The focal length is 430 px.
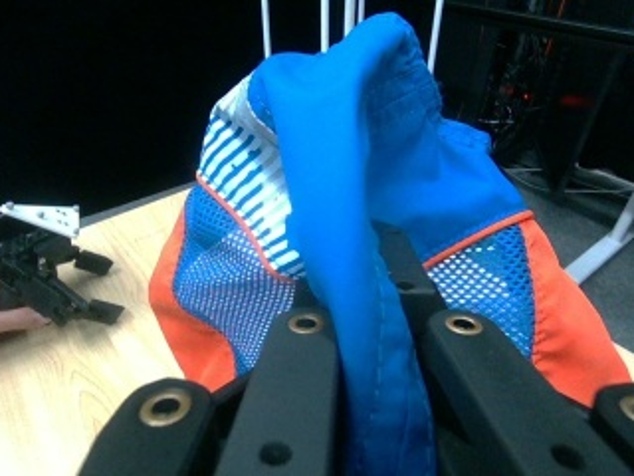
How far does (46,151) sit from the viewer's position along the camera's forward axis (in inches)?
52.74

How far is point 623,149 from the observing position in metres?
1.947

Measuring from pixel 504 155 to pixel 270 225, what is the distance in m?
2.265

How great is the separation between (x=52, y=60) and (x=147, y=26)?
295 mm

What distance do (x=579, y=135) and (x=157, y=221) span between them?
1691 mm

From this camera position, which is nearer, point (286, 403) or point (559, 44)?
point (286, 403)

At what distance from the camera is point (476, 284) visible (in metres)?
0.123

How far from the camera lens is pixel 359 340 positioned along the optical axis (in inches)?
2.79

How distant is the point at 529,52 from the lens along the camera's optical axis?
1918 mm

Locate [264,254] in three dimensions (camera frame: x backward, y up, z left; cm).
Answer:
(-11.4, -0.4, 1.4)

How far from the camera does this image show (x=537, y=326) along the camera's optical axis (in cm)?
11.9

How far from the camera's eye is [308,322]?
7.6 centimetres

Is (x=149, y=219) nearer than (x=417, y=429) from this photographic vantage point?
No

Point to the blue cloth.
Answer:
(363,199)

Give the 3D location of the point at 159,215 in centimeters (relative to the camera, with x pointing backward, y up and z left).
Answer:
(-66.5, 3.5, 24.4)

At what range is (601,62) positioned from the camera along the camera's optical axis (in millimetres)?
1531

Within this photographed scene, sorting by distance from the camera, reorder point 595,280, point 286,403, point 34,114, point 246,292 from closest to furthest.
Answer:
point 286,403
point 246,292
point 34,114
point 595,280

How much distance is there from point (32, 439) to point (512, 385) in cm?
46.0
